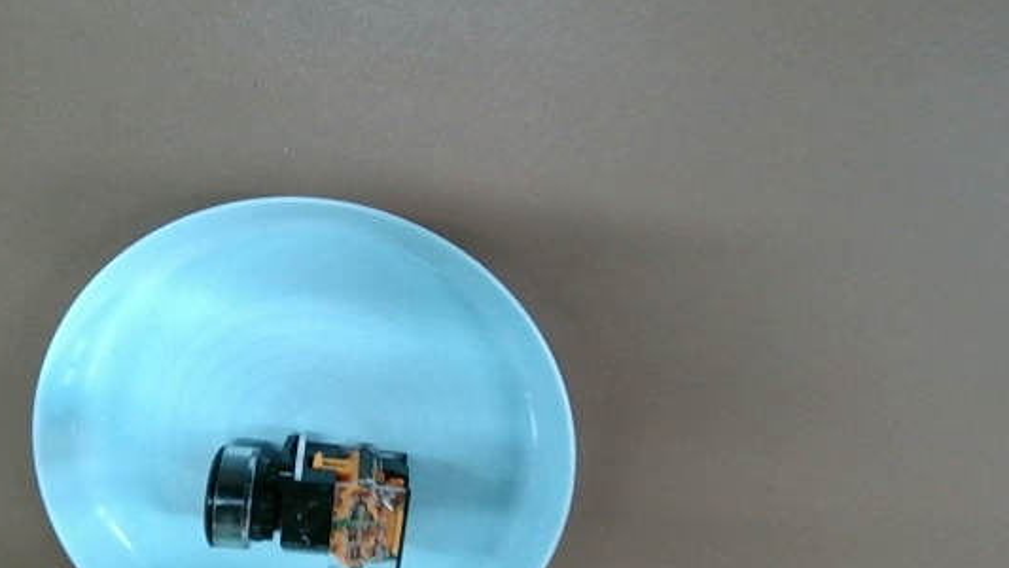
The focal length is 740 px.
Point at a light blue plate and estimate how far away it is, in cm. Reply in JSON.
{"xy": [262, 317], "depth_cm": 25.3}
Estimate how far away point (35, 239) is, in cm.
24.6
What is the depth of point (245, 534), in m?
0.242
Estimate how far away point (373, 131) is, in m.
0.235
